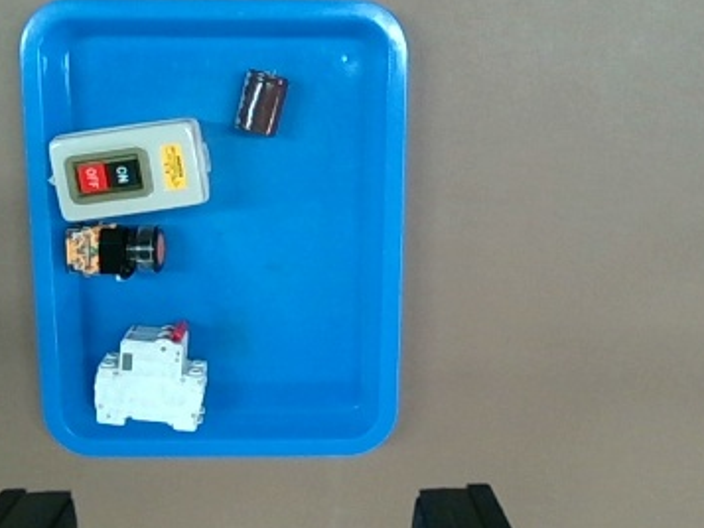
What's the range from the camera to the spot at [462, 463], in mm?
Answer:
Looks like 625 millimeters.
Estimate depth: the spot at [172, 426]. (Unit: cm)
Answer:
Looks like 57.0 centimeters.
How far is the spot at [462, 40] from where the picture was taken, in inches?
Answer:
Approximately 21.6 inches.
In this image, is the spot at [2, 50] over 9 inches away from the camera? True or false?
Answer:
True
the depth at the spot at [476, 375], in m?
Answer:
About 0.609 meters from the camera.
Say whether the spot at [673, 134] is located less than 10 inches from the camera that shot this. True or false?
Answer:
False
